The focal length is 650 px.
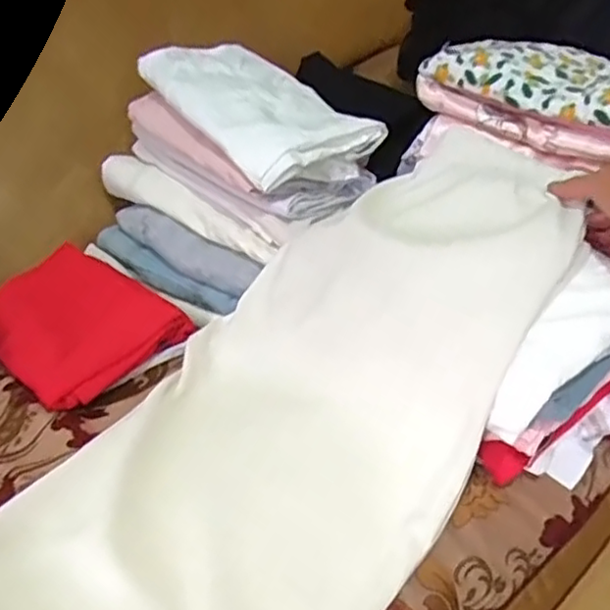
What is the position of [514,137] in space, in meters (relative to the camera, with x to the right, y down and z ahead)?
(0.206, -0.165, 0.642)

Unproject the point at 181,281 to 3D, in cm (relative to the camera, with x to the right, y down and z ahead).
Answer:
(-13.4, -2.5, 70.7)

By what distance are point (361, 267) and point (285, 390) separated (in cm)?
12.1

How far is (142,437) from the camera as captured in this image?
49.8 centimetres

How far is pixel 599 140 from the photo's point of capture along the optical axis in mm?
604

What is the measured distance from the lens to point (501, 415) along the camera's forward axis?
0.45 m

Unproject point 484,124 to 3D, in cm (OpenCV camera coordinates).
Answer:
(18.1, -18.2, 65.5)

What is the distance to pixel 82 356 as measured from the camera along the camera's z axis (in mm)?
610

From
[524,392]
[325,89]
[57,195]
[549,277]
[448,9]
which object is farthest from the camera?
[448,9]

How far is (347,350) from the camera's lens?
0.54m

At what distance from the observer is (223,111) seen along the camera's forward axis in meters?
0.69

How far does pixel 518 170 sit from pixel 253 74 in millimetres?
347

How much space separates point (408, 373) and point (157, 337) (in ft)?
0.80

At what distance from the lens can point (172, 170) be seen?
0.75 meters

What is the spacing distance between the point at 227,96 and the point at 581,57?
37.8 centimetres

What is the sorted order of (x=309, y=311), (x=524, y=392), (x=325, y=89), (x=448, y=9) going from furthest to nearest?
(x=448, y=9), (x=325, y=89), (x=309, y=311), (x=524, y=392)

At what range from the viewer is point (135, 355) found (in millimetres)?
612

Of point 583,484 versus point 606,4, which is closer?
point 583,484

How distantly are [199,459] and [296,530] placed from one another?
0.305 ft

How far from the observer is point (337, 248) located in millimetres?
564

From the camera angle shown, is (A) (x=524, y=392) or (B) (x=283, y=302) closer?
(A) (x=524, y=392)

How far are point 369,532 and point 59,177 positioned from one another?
1.806ft

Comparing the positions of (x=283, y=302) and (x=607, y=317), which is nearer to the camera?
(x=607, y=317)
